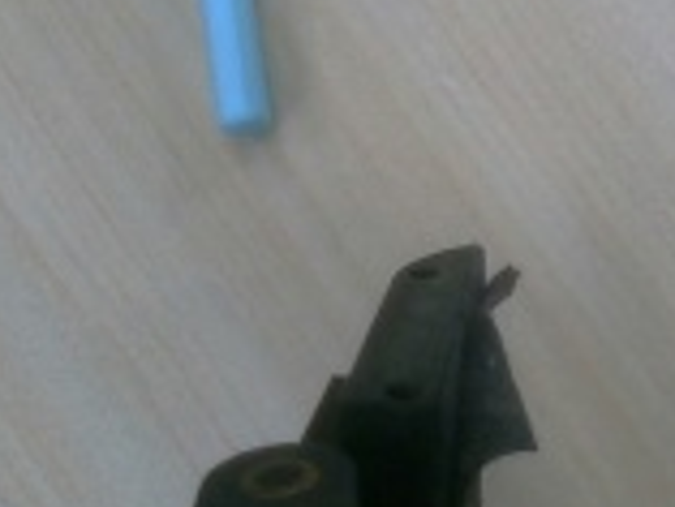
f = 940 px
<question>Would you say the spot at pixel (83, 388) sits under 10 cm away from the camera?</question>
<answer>No.</answer>
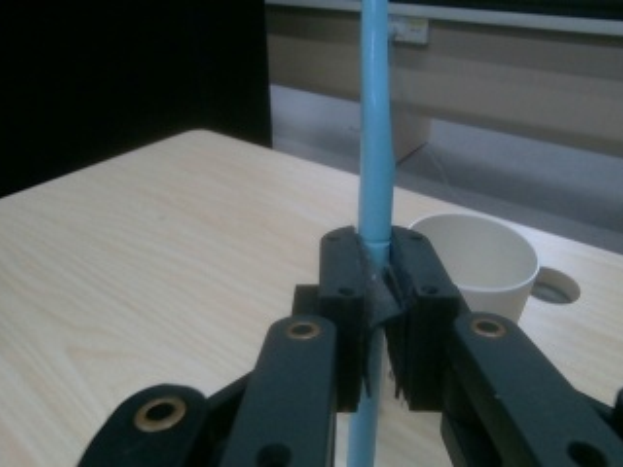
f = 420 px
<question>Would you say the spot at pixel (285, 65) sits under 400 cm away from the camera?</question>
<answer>Yes.</answer>
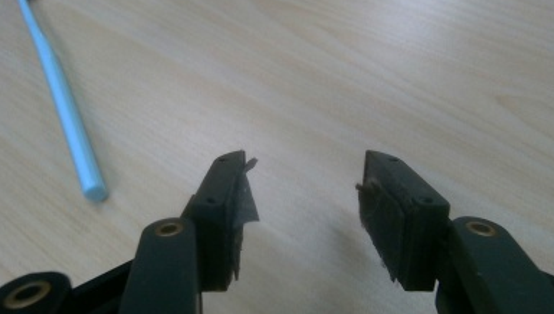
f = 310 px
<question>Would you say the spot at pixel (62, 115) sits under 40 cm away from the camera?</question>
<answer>Yes.</answer>
